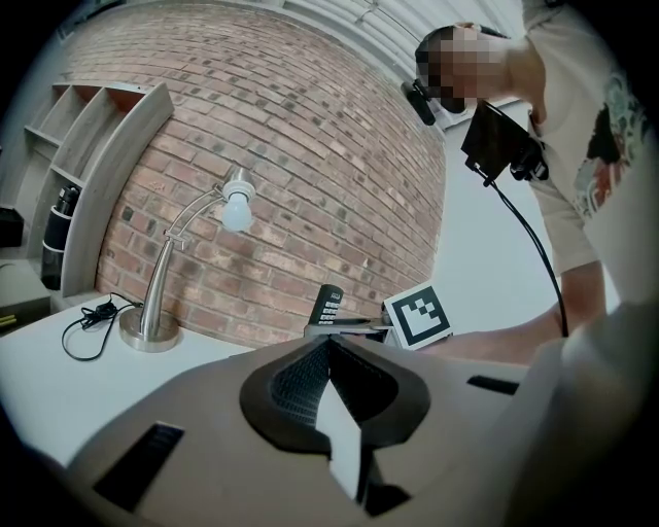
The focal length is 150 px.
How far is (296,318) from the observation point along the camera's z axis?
1.578ft

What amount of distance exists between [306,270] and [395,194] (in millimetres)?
550

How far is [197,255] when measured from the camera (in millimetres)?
343

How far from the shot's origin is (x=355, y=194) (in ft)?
1.846

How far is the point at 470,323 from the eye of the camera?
600mm

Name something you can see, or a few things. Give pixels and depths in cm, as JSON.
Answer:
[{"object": "remote", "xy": [326, 306], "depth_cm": 23.4}]

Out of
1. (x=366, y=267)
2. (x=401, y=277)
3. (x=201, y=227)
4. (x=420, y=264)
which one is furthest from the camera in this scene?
(x=420, y=264)

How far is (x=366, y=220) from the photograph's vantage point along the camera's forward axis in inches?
23.25

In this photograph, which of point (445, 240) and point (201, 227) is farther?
point (445, 240)

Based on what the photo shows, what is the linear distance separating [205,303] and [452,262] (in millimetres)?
1149

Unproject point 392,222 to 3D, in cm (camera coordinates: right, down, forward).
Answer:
(28.3, -17.8, 66.3)

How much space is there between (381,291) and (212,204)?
68.3 centimetres

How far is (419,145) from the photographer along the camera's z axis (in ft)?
2.571

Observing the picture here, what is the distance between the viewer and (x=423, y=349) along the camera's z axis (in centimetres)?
14.6

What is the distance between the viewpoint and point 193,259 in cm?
33.8

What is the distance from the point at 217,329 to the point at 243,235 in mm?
284

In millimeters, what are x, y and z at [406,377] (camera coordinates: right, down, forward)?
(31, 47, 51)

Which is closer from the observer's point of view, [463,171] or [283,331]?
[283,331]
